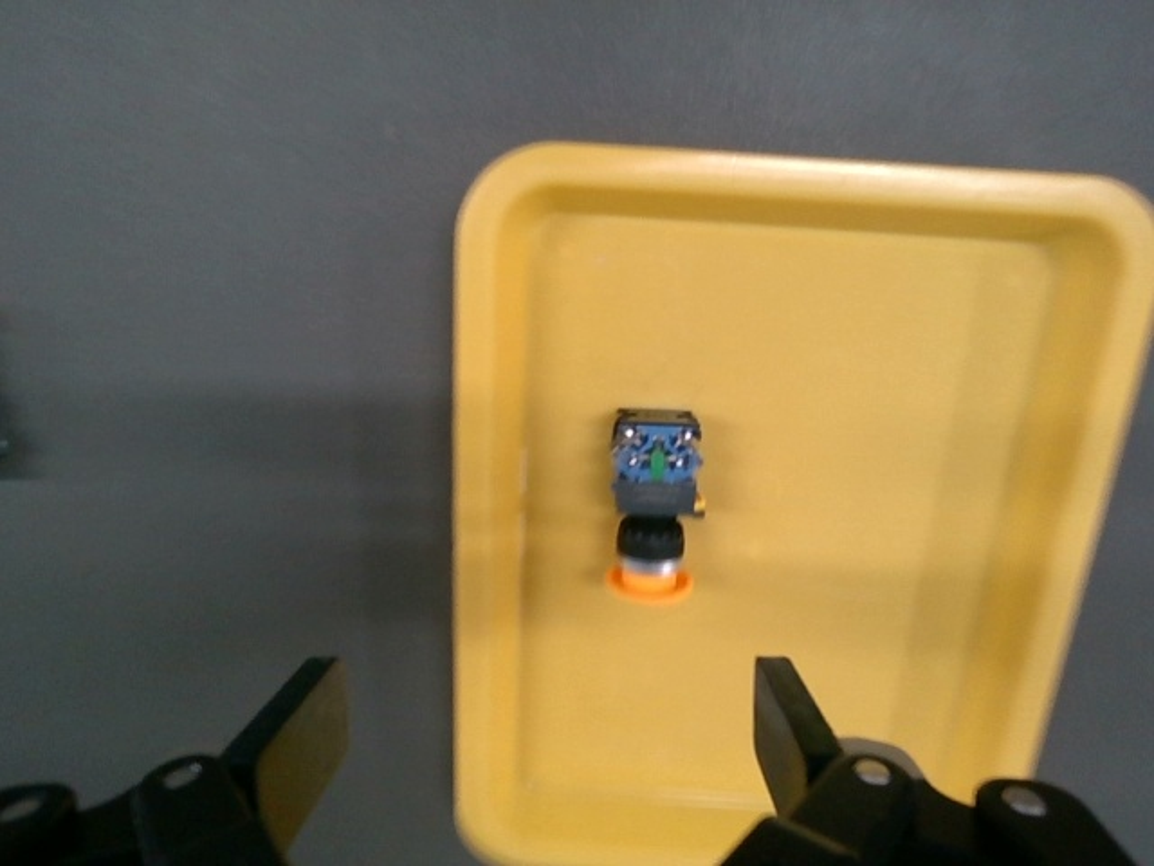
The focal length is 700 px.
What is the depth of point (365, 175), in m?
0.285
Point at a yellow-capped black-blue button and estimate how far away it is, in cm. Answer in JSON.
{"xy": [655, 497], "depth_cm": 28.1}
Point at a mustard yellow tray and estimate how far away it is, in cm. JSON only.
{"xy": [866, 325], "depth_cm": 29.3}
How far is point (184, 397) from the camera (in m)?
0.312
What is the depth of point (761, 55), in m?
0.269
